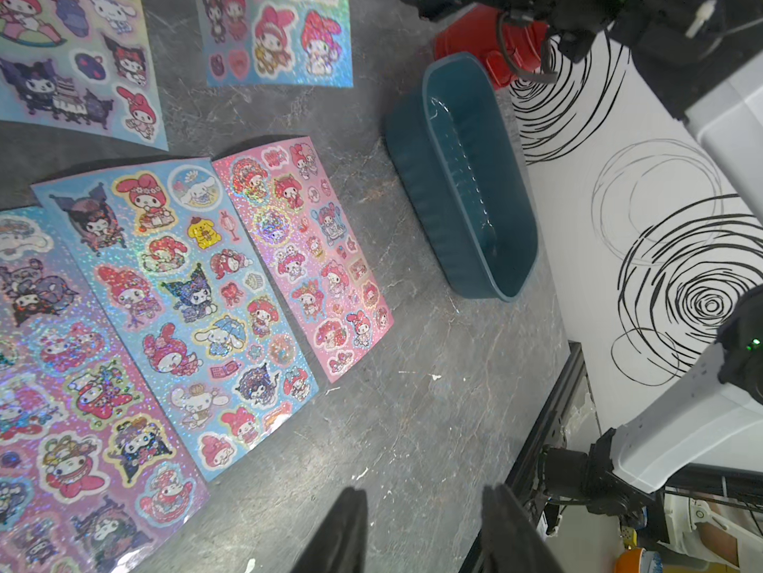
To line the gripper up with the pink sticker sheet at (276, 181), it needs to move 4 inches to the left.
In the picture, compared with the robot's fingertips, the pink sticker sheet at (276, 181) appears higher.
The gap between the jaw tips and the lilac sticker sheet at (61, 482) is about 7 inches.
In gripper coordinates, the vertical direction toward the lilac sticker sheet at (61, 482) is down.
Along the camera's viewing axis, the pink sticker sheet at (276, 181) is 10 inches out.
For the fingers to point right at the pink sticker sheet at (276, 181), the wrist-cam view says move up.
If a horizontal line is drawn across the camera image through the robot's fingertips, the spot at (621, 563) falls below it.
